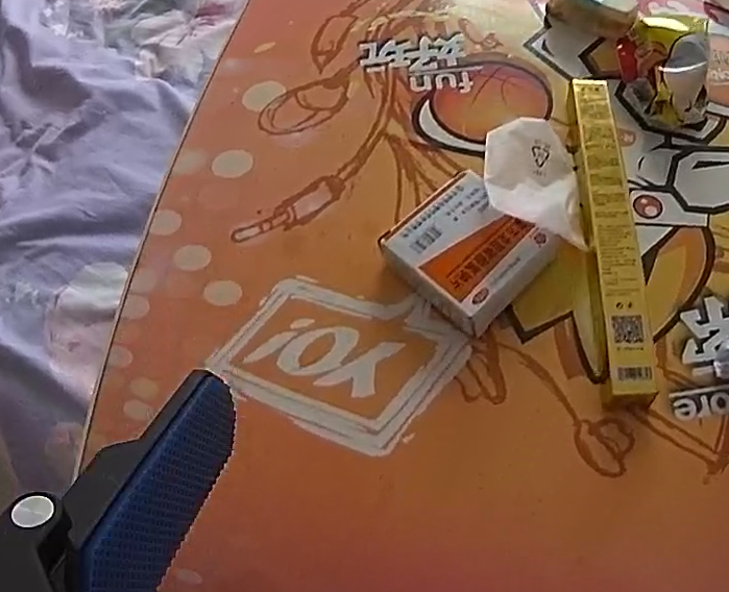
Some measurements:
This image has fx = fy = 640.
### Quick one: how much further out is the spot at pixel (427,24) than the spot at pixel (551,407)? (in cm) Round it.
10 centimetres

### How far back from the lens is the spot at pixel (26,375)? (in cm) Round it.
53 centimetres

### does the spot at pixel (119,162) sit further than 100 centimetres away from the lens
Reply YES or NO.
NO

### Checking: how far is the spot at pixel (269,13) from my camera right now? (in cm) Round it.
35 centimetres

